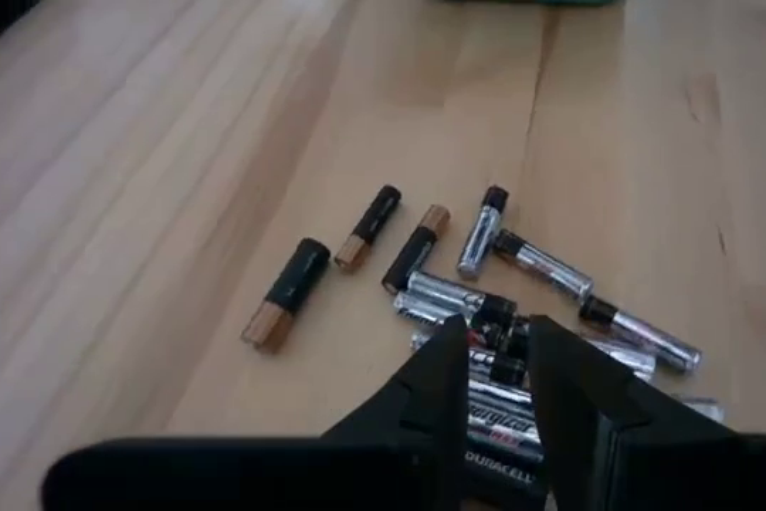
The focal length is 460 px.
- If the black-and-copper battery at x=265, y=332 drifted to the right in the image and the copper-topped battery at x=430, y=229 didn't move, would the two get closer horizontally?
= yes
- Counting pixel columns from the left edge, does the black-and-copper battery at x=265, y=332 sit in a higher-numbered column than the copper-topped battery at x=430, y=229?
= no
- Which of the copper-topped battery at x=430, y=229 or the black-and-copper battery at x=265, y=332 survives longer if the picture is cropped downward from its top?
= the black-and-copper battery
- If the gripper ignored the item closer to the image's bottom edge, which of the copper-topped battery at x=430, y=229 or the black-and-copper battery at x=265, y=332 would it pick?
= the copper-topped battery
